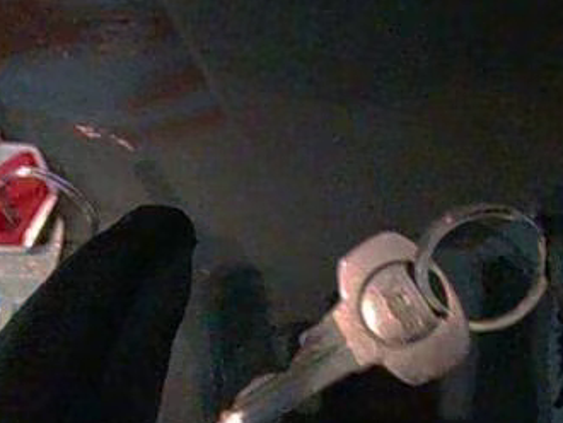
Less than 30 cm from the camera: is that where the spot at <34, 266> is? (yes/no) Answer: Yes.
depth of the spot at <545, 87> Answer: It's about 13.6 cm away.
Distance, the spot at <202, 123> to the spot at <46, 179>? Answer: That's roughly 3.3 cm.
